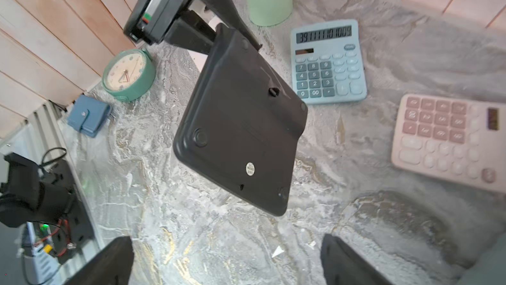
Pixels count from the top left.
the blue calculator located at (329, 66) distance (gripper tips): 0.381 m.
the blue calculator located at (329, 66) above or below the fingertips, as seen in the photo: Above.
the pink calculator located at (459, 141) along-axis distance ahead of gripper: 0.193 m.
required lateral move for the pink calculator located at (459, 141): Right.
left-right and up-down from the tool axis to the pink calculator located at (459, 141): 0.313 m to the right / 0.061 m down.
